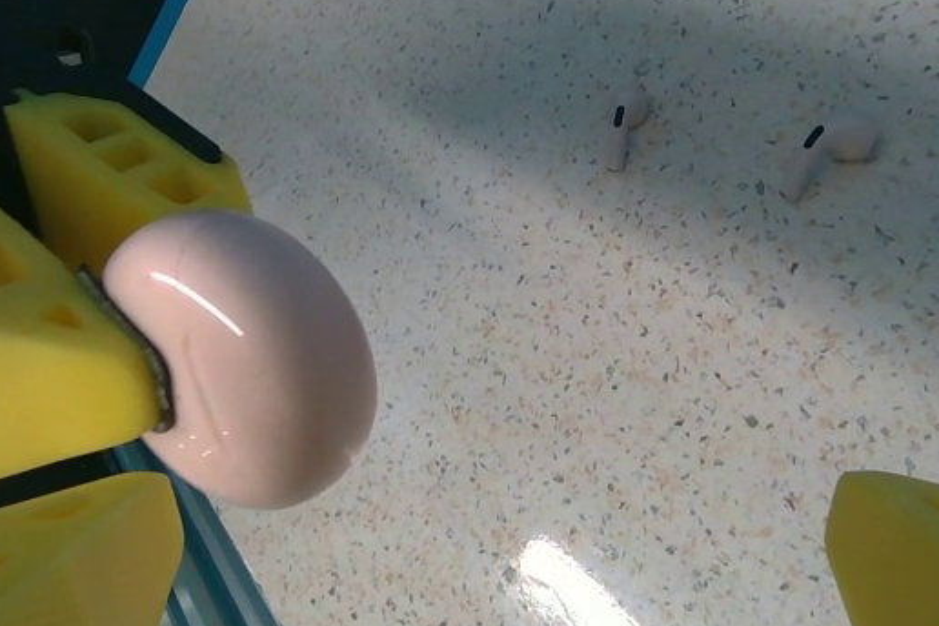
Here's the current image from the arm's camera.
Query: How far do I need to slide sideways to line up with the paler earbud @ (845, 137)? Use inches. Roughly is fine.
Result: 4 inches to the right.
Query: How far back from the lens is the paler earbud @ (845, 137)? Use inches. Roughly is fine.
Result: 8 inches.
